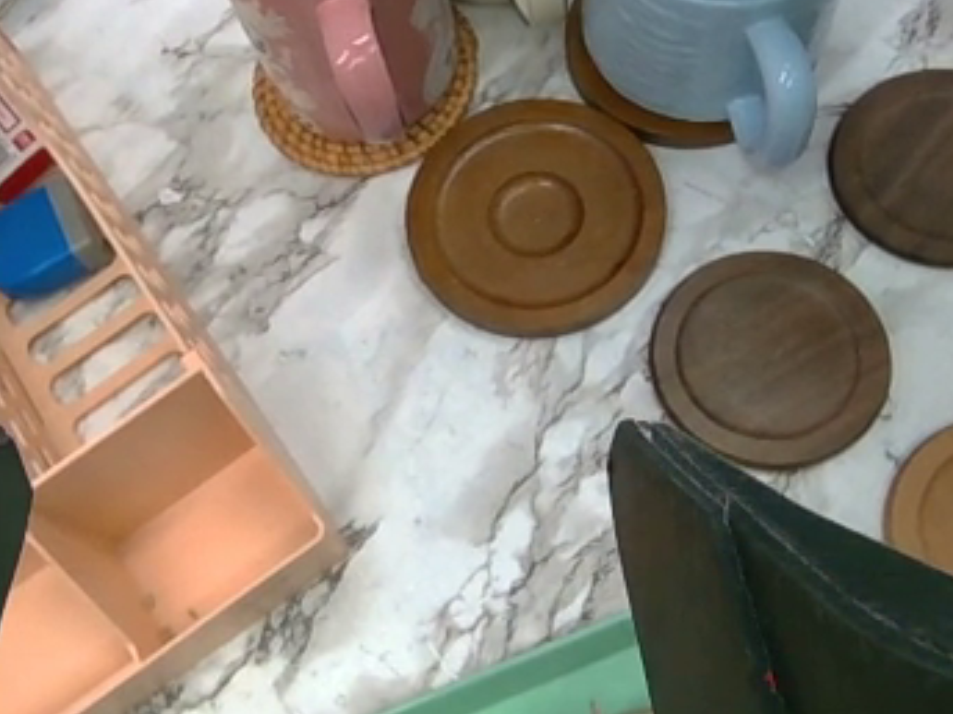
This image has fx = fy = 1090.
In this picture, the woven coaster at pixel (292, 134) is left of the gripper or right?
Left
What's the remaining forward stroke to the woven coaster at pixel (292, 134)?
Around 0.306 m
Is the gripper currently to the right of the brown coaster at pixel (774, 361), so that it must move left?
No
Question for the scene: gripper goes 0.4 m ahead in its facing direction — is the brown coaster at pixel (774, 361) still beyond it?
No
